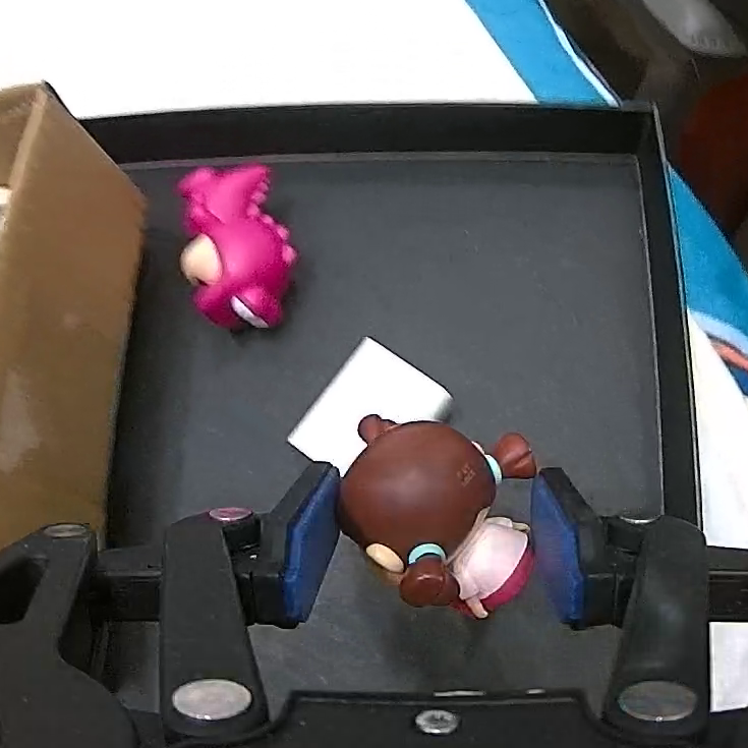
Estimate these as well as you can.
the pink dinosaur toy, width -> ~4.0 cm.
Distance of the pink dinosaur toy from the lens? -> ~26.4 cm.
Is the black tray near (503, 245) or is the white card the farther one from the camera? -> The black tray.
